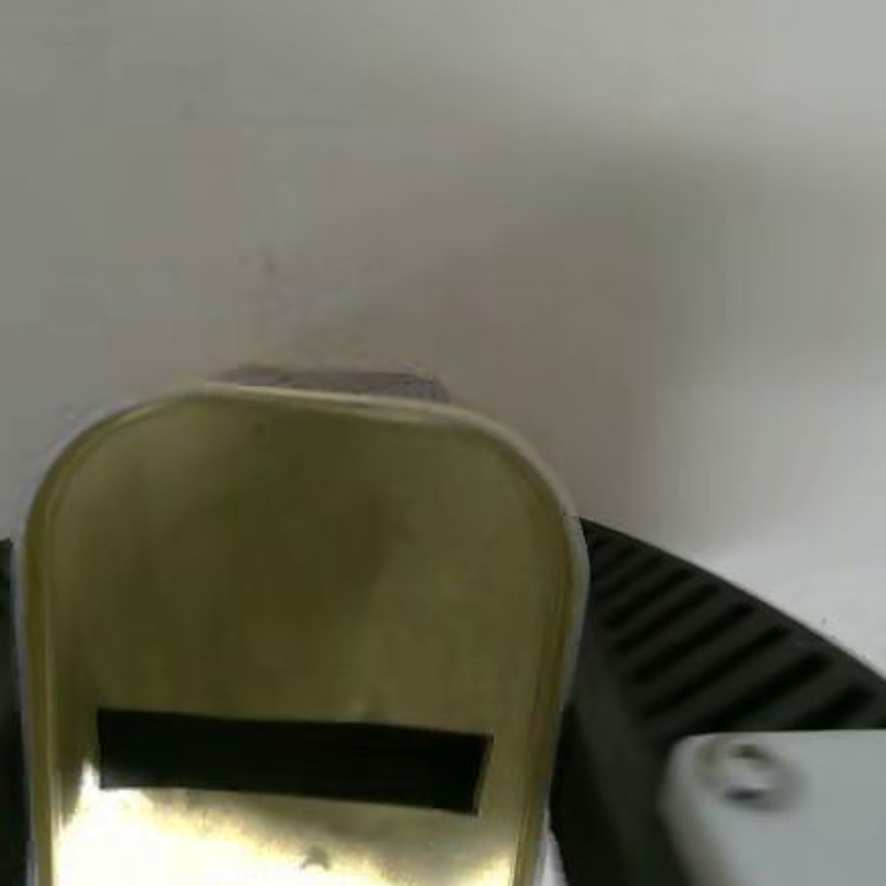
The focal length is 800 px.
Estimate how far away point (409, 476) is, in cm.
7.6
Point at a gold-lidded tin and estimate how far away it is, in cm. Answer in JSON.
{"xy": [271, 574], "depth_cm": 7.9}
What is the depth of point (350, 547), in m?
0.078
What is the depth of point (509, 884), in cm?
9.4
